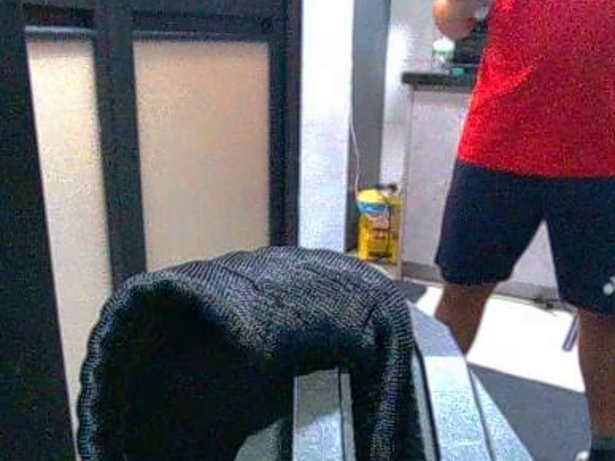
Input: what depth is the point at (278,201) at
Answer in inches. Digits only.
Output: 44.4
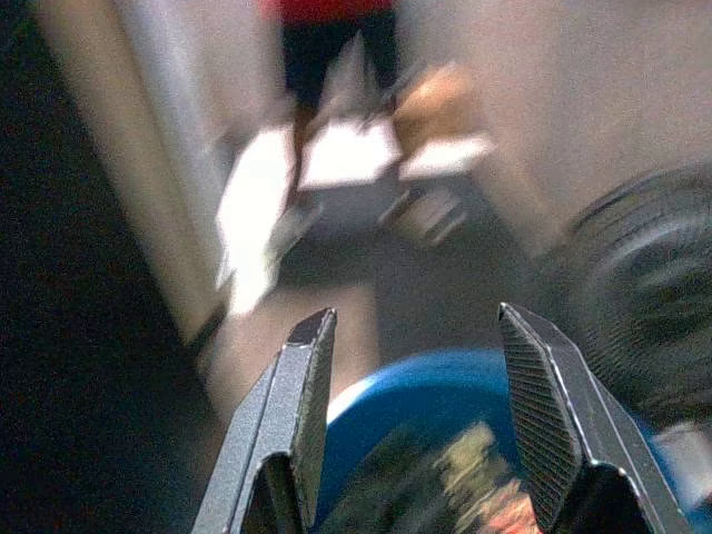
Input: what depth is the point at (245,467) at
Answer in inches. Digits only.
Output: 2.6
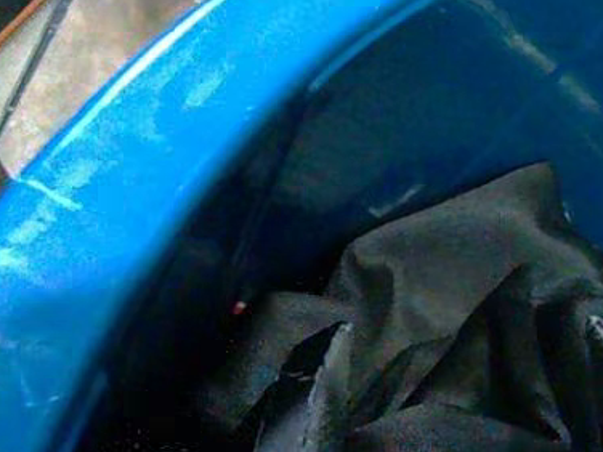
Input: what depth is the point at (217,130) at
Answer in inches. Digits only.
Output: 3.1
